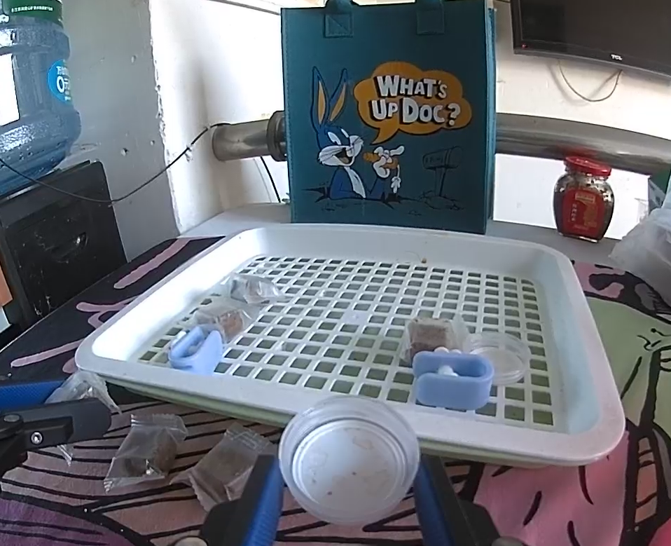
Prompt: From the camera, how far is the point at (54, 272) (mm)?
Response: 474 mm.

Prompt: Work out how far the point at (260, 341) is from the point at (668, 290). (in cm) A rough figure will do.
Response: 36 cm.

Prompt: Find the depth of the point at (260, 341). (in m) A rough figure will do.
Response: 0.28 m.

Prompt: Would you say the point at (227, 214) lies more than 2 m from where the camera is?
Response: Nope.

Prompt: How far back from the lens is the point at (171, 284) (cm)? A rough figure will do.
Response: 33 cm.

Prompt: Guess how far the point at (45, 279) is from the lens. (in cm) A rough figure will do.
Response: 46 cm.

